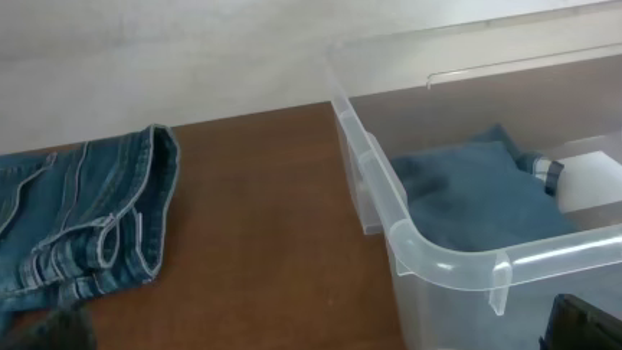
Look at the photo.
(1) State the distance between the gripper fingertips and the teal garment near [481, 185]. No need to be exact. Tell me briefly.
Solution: Roughly 0.26 metres.
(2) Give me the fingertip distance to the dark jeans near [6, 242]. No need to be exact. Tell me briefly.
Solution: The dark jeans near [6, 242] are 0.36 metres away.
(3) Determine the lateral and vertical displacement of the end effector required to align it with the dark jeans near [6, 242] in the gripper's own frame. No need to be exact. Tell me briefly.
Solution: Go 0.25 metres to the left and 0.15 metres down.
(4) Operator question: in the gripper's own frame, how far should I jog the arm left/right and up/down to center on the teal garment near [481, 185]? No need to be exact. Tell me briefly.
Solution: You'd move 0.11 metres to the right and 0.09 metres down.
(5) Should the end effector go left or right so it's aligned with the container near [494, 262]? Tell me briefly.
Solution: For the container near [494, 262], it's right.
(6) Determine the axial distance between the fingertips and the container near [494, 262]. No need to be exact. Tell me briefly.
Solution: 0.04 metres ahead.
